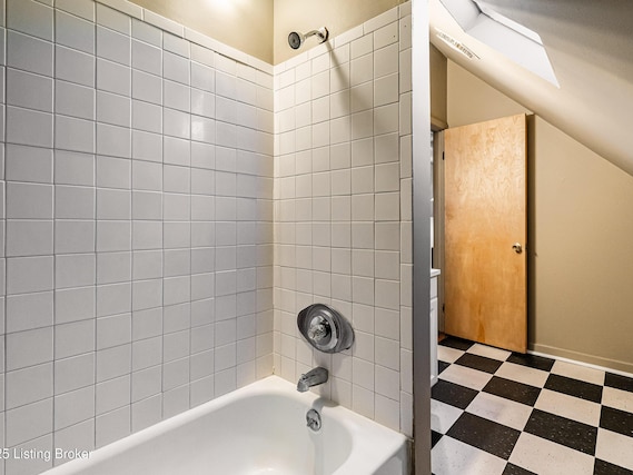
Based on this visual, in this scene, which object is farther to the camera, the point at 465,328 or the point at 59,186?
the point at 465,328

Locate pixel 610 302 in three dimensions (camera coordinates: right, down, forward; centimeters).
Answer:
(230, 50, 244)

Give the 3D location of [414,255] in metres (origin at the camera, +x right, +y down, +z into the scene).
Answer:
(0.34, 0.06, 1.10)

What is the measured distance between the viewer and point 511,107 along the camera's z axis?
2874 mm

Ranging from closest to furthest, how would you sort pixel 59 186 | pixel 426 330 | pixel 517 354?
pixel 59 186, pixel 426 330, pixel 517 354

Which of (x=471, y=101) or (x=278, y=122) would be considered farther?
(x=471, y=101)

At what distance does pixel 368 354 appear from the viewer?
1.22 meters

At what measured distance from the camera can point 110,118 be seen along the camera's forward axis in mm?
1081

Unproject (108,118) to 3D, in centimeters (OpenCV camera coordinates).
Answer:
(-68, -39, 108)

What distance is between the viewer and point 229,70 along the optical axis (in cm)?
138

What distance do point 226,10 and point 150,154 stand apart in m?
0.72

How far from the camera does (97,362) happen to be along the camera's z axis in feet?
3.51

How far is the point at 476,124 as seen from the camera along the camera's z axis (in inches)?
118

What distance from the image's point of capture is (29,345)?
96 cm

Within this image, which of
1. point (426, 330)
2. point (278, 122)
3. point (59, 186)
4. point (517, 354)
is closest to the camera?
point (59, 186)

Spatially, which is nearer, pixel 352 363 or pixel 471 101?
pixel 352 363

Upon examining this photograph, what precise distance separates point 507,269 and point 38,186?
3.18 meters

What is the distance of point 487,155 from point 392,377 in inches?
99.7

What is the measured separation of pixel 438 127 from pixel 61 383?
3.38 m

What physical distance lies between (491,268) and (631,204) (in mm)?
1090

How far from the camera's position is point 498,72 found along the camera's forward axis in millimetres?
2164

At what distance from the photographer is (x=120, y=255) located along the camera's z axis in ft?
3.64

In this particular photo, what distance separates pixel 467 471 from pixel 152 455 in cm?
138
